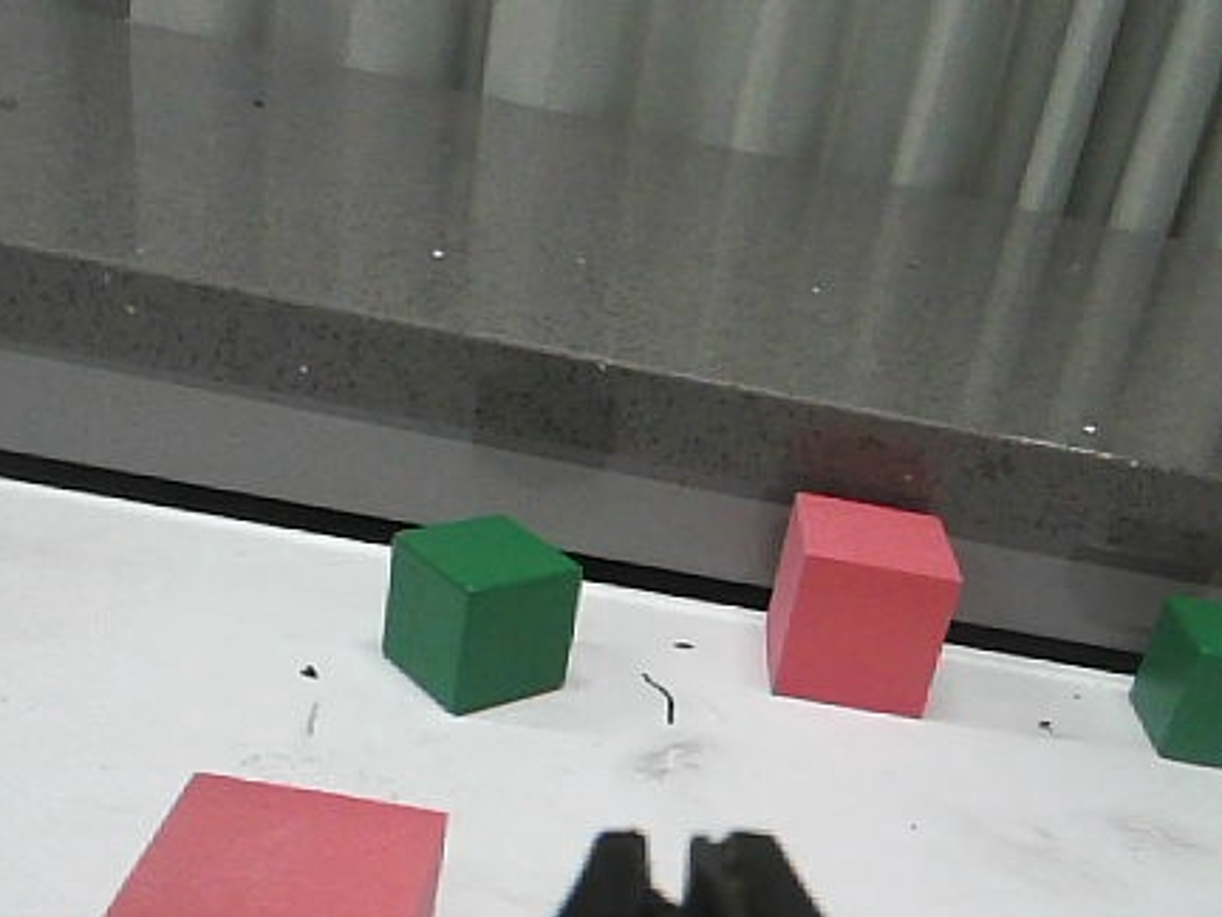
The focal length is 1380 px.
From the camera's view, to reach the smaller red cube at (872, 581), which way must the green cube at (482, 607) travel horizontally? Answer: right
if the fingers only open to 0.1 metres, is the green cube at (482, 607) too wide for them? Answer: no
